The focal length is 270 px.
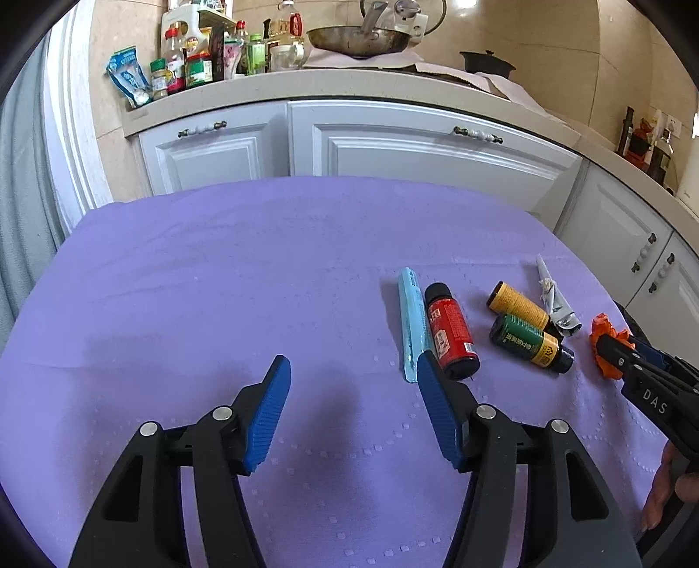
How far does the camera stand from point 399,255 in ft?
0.766

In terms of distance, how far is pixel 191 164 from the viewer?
482 mm

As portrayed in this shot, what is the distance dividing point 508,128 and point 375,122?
12.26 inches

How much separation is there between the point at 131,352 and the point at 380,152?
0.520 metres

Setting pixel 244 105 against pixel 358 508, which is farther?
pixel 244 105

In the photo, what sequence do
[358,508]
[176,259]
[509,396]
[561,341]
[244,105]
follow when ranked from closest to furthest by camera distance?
[358,508] < [509,396] < [561,341] < [176,259] < [244,105]

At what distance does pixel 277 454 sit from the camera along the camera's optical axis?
115 millimetres

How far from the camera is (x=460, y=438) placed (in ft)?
0.224

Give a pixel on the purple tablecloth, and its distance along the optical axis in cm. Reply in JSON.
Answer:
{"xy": [218, 261], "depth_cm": 21.5}

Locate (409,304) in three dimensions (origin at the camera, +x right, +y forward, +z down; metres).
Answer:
(0.038, 0.177, 0.007)

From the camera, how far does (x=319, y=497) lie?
0.330ft

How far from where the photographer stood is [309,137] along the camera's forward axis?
44.9cm

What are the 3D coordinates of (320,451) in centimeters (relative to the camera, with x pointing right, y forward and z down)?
(-1.7, 11.8, 8.0)

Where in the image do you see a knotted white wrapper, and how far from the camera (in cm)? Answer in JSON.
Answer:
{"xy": [552, 297], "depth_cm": 17.8}

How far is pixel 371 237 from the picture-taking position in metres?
0.250

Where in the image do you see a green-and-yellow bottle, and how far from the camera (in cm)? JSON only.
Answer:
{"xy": [529, 343], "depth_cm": 15.0}

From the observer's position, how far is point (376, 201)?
303mm

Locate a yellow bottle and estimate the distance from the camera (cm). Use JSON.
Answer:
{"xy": [517, 306], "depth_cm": 17.2}

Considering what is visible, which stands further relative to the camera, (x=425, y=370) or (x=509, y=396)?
(x=509, y=396)

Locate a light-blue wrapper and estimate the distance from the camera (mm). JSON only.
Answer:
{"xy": [408, 315], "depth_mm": 172}

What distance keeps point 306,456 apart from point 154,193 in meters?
0.706

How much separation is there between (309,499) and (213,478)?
0.246 feet

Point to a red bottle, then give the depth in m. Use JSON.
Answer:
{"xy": [450, 331], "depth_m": 0.151}
